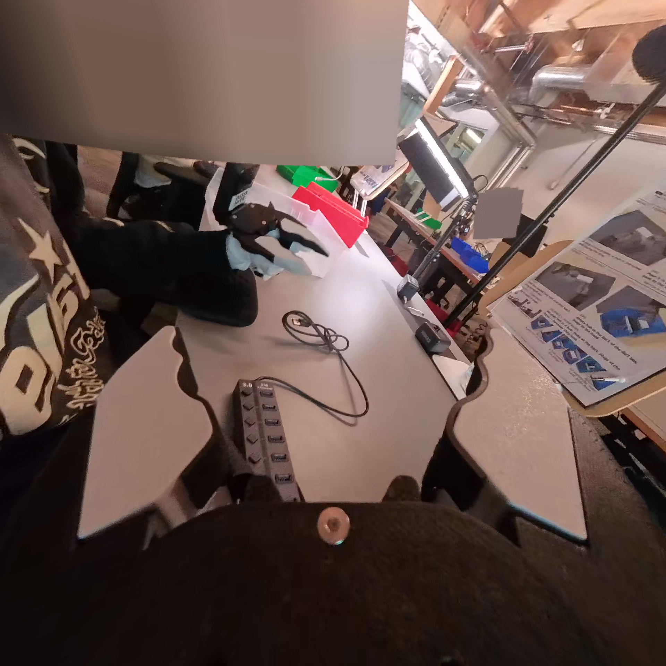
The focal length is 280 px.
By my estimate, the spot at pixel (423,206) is 304 cm from the camera.
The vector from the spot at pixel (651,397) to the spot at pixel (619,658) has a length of 665 cm.
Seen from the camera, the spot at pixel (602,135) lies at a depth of 419 cm.
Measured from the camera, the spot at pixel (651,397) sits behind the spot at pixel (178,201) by 340 cm.
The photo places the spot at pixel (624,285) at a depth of 50 cm.
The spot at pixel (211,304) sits 42 cm from the camera.
